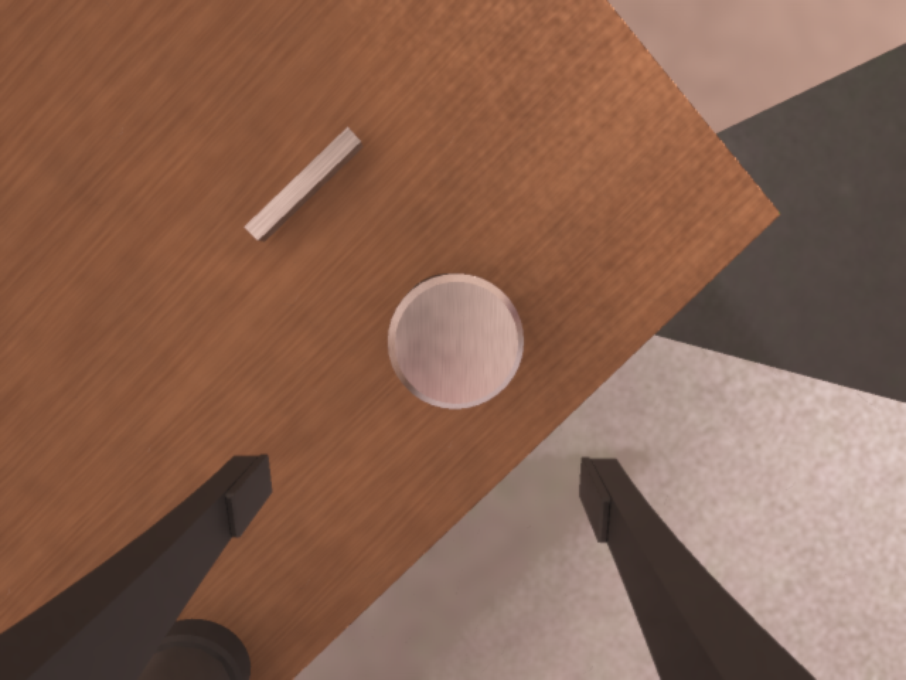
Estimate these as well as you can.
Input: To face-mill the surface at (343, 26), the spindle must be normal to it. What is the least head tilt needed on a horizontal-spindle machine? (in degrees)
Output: 90 deg
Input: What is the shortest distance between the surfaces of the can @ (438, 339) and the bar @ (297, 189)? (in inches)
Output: 3.8 inches
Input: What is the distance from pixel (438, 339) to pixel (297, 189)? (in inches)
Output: 6.4 inches
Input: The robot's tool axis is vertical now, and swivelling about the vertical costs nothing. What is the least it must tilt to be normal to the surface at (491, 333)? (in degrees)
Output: 0 deg
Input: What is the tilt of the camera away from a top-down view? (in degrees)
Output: 9 deg
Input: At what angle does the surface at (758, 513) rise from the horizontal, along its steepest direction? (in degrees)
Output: 90 deg
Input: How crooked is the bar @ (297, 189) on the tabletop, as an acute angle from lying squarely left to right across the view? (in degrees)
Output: 43 deg
